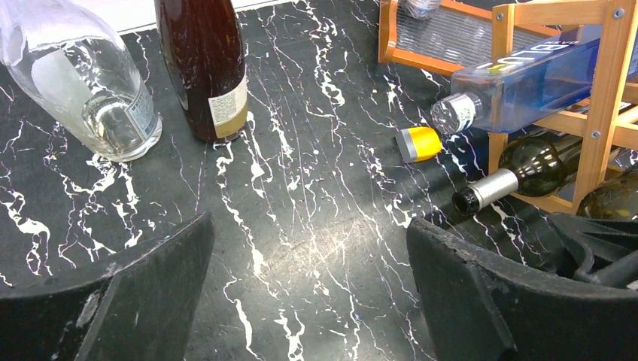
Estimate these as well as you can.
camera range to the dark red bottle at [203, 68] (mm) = 281
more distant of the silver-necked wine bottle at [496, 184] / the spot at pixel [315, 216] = spot at pixel [315, 216]
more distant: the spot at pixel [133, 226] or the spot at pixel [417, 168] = spot at pixel [417, 168]
